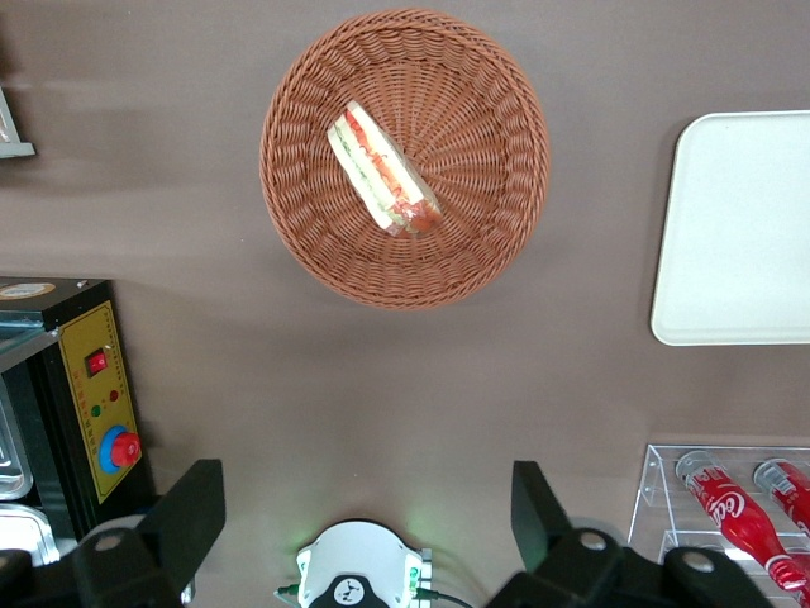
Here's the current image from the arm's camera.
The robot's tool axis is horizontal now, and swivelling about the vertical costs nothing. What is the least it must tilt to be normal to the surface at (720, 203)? 90 degrees
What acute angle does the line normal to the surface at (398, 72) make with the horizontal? 88 degrees
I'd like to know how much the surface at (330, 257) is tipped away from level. 57 degrees
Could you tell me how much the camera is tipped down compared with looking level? 70 degrees
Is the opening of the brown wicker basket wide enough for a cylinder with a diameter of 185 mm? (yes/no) yes
